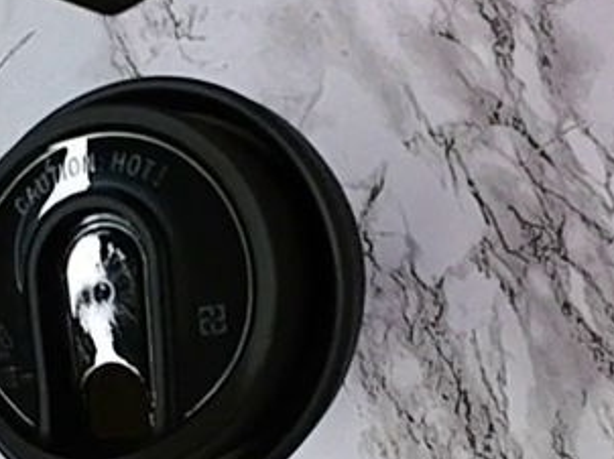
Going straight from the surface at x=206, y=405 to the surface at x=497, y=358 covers 13.8 cm.
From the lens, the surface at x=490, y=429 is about 22.1 cm away.
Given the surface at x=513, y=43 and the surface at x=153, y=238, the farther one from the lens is the surface at x=513, y=43.
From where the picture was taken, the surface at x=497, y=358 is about 22.5 cm away.
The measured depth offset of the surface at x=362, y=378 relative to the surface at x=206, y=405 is 11.8 cm.
